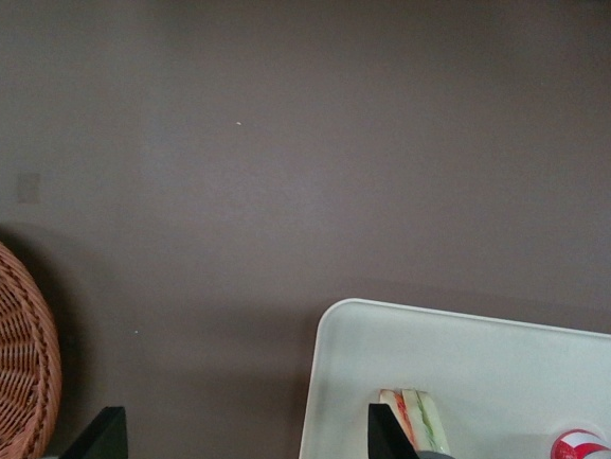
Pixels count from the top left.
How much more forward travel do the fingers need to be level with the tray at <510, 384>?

200 millimetres

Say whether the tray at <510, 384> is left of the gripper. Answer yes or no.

No

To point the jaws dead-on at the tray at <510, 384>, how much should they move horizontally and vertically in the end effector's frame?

Right 232 millimetres; down 97 millimetres

